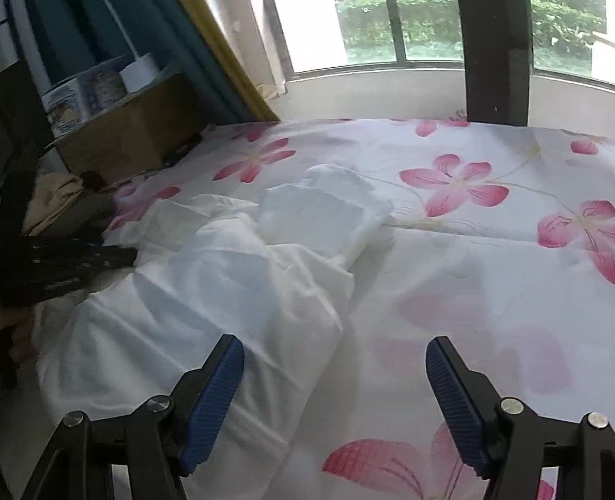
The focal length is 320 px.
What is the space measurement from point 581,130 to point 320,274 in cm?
194.6

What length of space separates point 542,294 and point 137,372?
23.4 cm

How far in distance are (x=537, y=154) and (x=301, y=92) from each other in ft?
6.122

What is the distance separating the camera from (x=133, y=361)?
5.49 inches

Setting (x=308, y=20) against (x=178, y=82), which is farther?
(x=308, y=20)

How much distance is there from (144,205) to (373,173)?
30.3cm

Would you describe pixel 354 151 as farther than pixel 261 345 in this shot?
Yes

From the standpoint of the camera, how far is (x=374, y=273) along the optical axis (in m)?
0.210

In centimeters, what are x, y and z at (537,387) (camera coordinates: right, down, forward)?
(11.5, 6.9, 12.0)

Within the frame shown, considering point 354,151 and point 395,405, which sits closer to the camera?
point 395,405

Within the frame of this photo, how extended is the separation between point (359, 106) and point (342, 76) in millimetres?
220

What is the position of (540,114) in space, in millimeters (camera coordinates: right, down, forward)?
(1241, -758, 1272)

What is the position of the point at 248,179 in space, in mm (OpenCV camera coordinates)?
(-69, -82, 362)

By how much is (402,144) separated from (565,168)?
7.30 inches

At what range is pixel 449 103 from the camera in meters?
1.528

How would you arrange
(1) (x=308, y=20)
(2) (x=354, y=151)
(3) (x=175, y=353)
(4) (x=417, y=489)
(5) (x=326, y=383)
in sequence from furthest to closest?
(1) (x=308, y=20) → (2) (x=354, y=151) → (5) (x=326, y=383) → (3) (x=175, y=353) → (4) (x=417, y=489)

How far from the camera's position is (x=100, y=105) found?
47.7cm

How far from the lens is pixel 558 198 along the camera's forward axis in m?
0.209

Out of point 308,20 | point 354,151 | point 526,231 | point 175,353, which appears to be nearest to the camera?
point 175,353

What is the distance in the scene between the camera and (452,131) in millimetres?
337

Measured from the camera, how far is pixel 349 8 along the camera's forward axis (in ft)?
4.745

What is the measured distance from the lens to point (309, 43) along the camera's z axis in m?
1.704

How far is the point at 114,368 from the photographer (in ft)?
0.447
